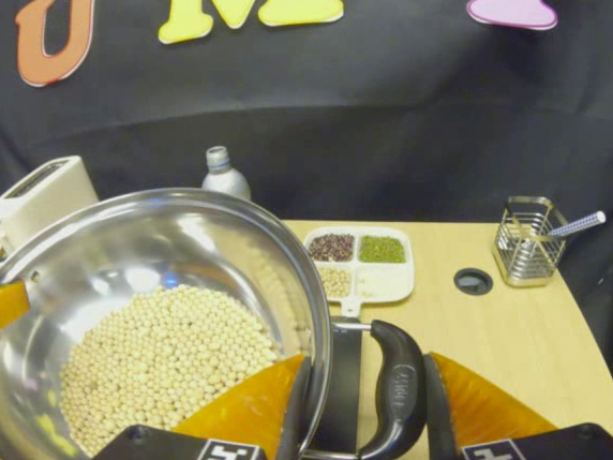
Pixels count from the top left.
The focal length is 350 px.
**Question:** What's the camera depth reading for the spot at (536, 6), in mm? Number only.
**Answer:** 376

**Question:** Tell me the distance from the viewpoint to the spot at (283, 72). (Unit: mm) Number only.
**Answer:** 564

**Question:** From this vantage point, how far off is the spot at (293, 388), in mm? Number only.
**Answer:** 111

